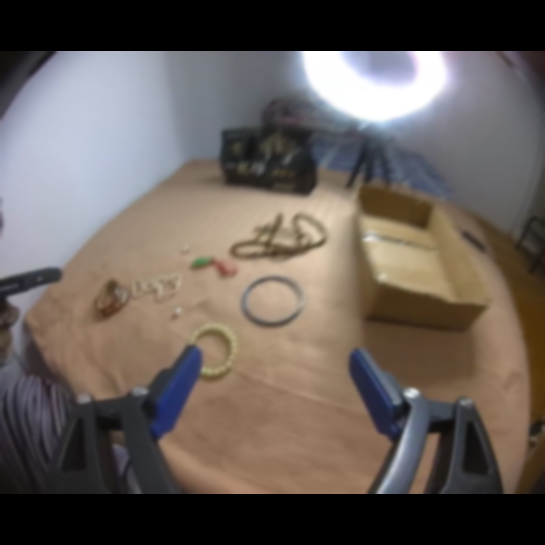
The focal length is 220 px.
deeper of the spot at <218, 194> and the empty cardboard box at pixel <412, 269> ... spot at <218, 194>
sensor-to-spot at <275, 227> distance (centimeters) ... 35.6
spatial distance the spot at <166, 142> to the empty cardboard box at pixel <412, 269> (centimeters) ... 77.1
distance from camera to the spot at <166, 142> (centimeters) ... 56.7
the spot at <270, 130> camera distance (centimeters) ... 40.2
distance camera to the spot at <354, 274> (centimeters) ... 27.9
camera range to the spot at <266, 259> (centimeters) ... 30.6
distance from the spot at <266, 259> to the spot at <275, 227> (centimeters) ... 7.8
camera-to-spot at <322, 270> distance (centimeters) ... 28.7
